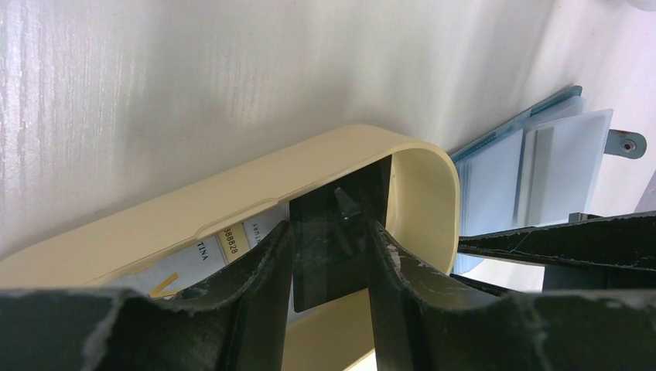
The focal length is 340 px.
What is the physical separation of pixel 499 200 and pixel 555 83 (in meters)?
0.10

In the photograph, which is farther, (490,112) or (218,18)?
(490,112)

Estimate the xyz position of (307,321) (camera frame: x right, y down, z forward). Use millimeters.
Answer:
(-13, 69, 171)

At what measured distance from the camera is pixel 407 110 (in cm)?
17.4

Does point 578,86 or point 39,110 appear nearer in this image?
point 39,110

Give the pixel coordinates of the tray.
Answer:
[232,185]

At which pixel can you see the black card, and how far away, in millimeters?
(344, 193), 155 millimeters

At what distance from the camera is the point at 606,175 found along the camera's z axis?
14.27 inches

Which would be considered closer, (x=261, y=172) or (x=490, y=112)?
(x=261, y=172)

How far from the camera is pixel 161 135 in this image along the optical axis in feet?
0.39

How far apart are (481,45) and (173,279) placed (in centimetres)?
19.4

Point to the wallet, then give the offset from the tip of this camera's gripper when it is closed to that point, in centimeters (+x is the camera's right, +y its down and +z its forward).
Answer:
(495,170), offset (10.9, -2.9, 7.1)

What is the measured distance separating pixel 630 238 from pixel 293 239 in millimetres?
128

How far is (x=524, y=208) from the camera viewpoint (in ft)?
0.85

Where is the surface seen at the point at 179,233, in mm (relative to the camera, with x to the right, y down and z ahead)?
(-45, 14, 97)

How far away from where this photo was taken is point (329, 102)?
0.15 m

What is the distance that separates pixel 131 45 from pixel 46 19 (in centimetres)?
2.0

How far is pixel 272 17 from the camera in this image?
0.12 m

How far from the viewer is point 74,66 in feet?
0.32

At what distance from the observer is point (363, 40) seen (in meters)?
0.14
